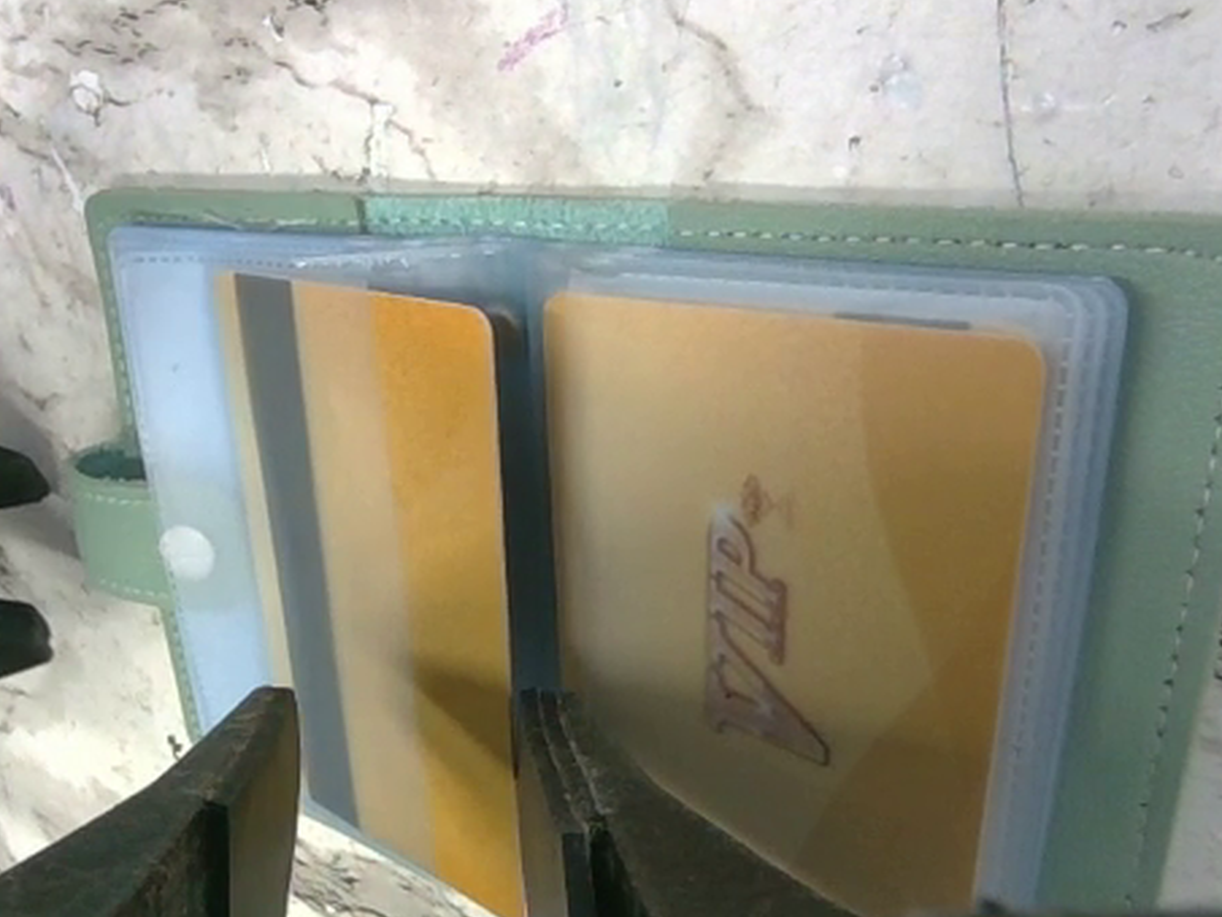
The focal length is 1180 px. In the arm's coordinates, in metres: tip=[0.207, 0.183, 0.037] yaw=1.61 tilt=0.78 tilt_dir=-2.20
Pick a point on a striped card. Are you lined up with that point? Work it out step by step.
Striped card: at (393, 585)
Where the gripper would land if lowered vertically: (453, 682)
Gap right in the picture ≈ -0.011 m
Gap up in the picture ≈ 0.011 m
Picture right, in the arm's axes = (cos(yaw), sin(yaw)) = (cos(1.61), sin(1.61)) = (-0.039, 0.999)
Picture up, in the arm's axes = (-sin(yaw), cos(yaw)) = (-0.999, -0.039)
Move = gap right × picture right + gap up × picture up = -0.011 × (-0.039, 0.999) + 0.011 × (-0.999, -0.039) = (-0.011, -0.011) m
New position = tip + move = (0.207, 0.183) + (-0.011, -0.011) = (0.196, 0.172) m
Distance to move = √((-0.011)² + (-0.011)²) = 0.016 m
Lined up (within 0.02 m)? 0.016 < 0.02, so yes
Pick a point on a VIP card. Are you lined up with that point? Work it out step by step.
VIP card: at (798, 585)
Where the gripper would land if lowered vertically: (453, 682)
Gap right in the picture ≈ 0.044 m
Gap up in the picture ≈ 0.025 m
Picture right, in the arm's axes = (cos(yaw), sin(yaw)) = (cos(1.61), sin(1.61)) = (-0.039, 0.999)
Picture up, in the arm's axes = (-sin(yaw), cos(yaw)) = (-0.999, -0.039)
Move = gap right × picture right + gap up × picture up = 0.044 × (-0.039, 0.999) + 0.025 × (-0.999, -0.039) = (-0.027, 0.043) m
New position = tip + move = (0.207, 0.183) + (-0.027, 0.043) = (0.180, 0.226) m
Distance to move = √((-0.027)² + 0.043²) = 0.051 m
Lined up (within 0.02 m)? 0.051 ≥ 0.02, so no
